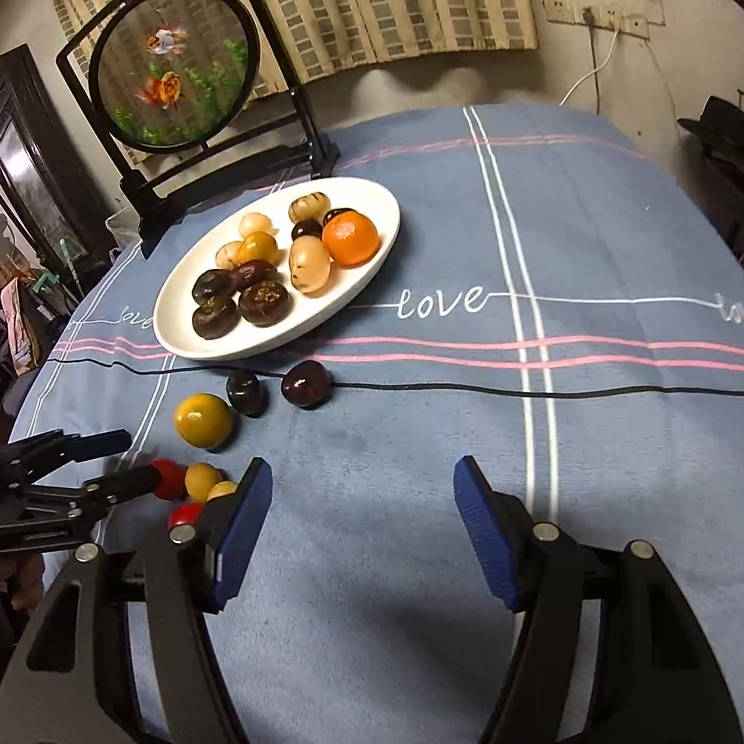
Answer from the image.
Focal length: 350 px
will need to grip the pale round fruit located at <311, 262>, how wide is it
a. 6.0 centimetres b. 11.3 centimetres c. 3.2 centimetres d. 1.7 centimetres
c
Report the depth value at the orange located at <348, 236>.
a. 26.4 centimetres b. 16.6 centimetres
a
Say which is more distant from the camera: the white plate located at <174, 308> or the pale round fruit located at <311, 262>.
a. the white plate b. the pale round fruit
a
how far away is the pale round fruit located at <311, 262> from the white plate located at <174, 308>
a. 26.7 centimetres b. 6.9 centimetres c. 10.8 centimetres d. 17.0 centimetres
d
